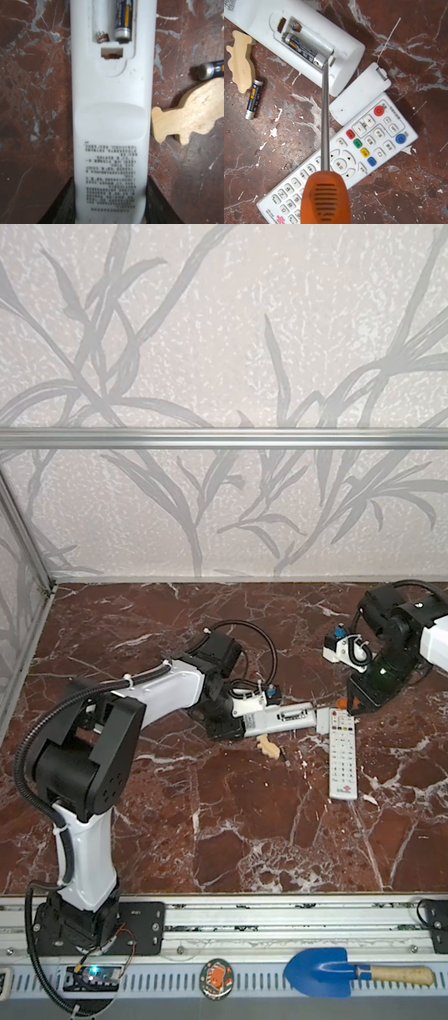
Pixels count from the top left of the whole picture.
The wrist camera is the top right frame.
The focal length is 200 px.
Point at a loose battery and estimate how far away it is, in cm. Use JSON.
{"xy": [254, 100], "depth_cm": 21.4}
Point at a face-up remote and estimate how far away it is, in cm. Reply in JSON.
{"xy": [378, 141], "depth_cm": 18.4}
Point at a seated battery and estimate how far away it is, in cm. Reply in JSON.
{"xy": [303, 49], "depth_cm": 17.7}
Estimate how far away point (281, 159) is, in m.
0.234
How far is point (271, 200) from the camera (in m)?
0.221
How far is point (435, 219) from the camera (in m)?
0.206
